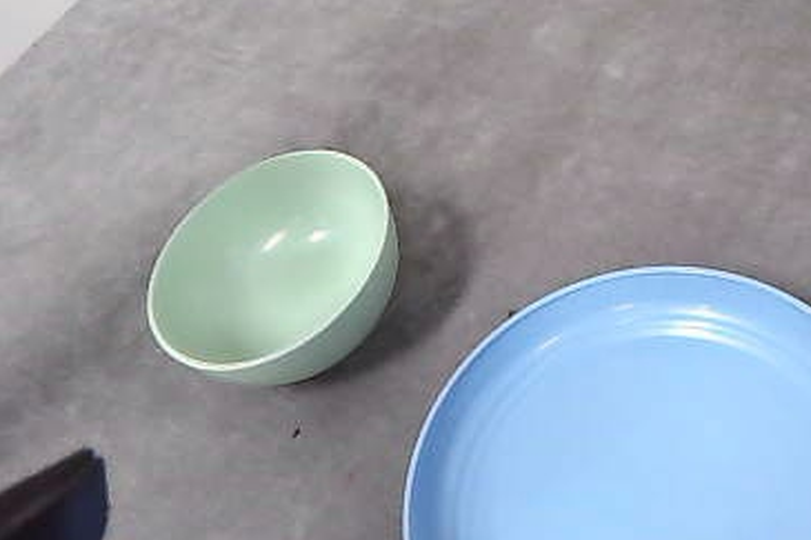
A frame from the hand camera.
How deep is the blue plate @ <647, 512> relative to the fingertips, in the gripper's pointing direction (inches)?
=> Ignoring sideways offset, the blue plate @ <647, 512> is ahead of the fingertips along the tool axis by 9.2 inches.
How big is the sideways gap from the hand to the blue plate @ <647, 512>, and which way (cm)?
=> Taken left-right from the claw, the blue plate @ <647, 512> is located 7.0 centimetres to the right.
